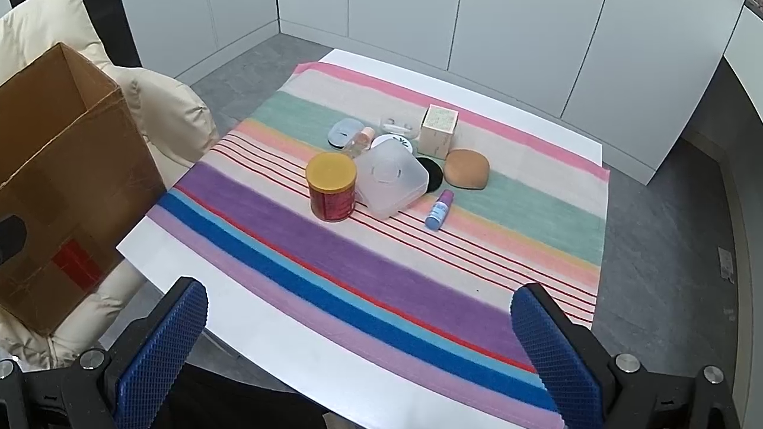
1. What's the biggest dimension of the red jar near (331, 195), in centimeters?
Roughly 7.9 cm at its longest.
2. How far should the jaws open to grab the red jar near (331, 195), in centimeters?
My estimate is 4.9 cm.
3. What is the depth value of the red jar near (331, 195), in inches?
I'd estimate 15.3 in.
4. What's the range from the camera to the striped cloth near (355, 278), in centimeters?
That's 37.7 cm.
